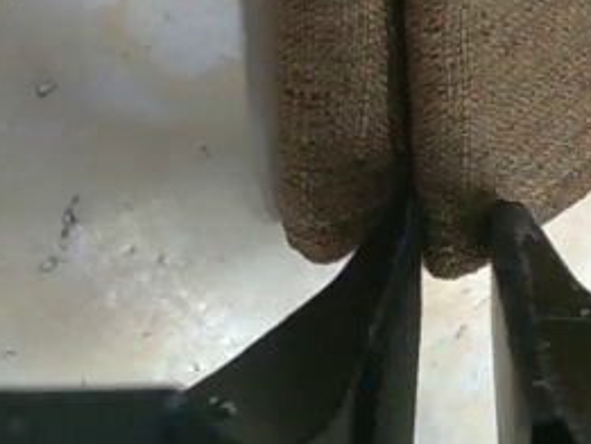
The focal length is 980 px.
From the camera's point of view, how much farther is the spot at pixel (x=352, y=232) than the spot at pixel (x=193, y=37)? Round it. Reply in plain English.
The distance from the camera to the spot at pixel (x=352, y=232) exceeds that to the spot at pixel (x=193, y=37) by 2 cm.
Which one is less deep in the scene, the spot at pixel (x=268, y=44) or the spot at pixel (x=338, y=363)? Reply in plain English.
Of the spot at pixel (x=268, y=44) and the spot at pixel (x=338, y=363), the shallower in depth is the spot at pixel (x=338, y=363).
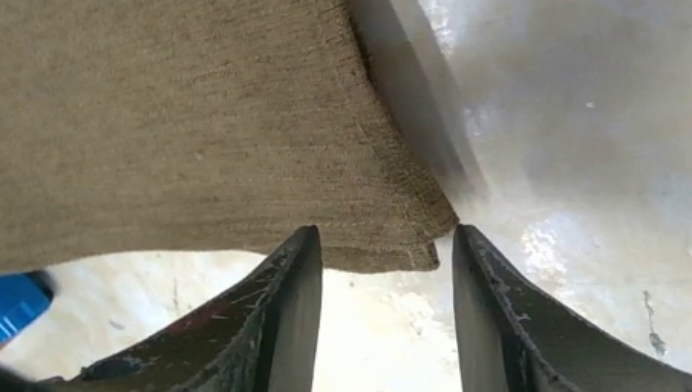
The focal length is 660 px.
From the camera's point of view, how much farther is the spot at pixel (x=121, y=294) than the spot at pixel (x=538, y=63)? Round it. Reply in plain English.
The distance from the camera to the spot at pixel (x=121, y=294) exceeds that to the spot at pixel (x=538, y=63) by 19 cm.
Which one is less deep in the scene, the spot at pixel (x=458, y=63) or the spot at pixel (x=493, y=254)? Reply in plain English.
Of the spot at pixel (x=458, y=63) and the spot at pixel (x=493, y=254), the shallower in depth is the spot at pixel (x=493, y=254).
